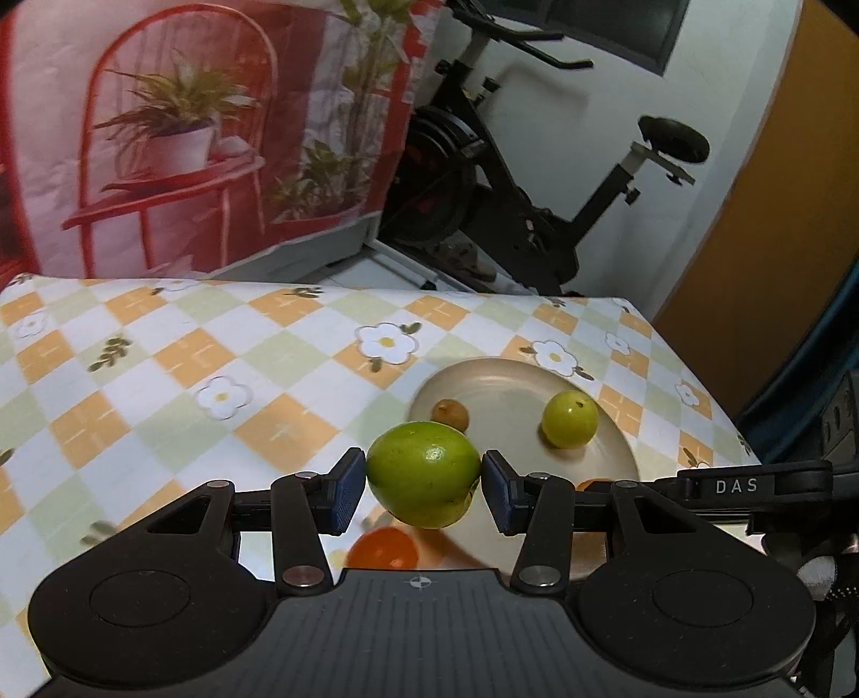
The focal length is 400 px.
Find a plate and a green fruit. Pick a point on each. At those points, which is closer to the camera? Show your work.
Plate: at (618, 457), depth ≈ 30.8 cm
Green fruit: at (423, 473), depth ≈ 14.0 cm
Depths: 14.0 < 30.8
Closer: green fruit
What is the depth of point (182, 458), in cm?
23.3
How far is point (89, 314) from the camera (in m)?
0.293
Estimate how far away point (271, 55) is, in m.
0.582
